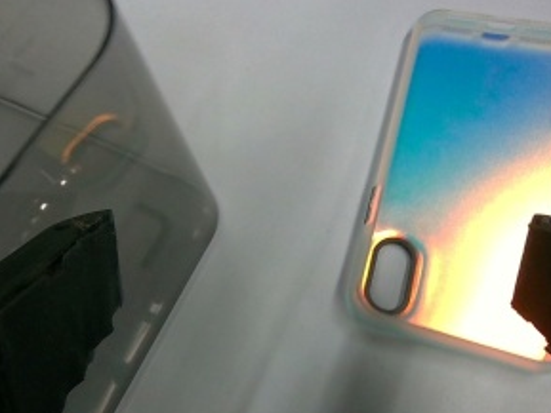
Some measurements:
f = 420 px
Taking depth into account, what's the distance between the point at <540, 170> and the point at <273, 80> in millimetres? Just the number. 119
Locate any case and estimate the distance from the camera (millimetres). <471, 179>, 163 millimetres
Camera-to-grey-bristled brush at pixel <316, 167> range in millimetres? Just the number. Can't see any grey-bristled brush.
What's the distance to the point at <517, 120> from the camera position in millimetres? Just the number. 171
